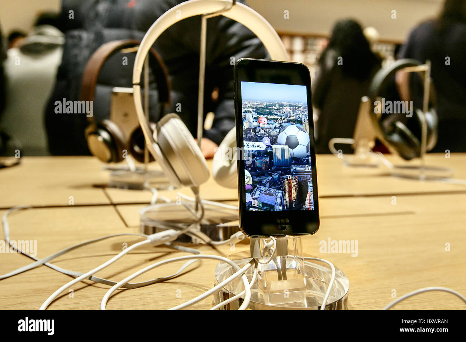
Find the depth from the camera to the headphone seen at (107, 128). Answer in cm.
72.5 centimetres.
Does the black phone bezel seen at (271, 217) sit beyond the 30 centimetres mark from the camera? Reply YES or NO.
YES.
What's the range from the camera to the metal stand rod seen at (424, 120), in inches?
34.0 inches.
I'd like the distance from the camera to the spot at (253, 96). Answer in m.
0.429 metres.
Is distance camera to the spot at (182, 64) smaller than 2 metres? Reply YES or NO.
YES.
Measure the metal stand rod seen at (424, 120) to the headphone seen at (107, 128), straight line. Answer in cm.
50.7 centimetres.
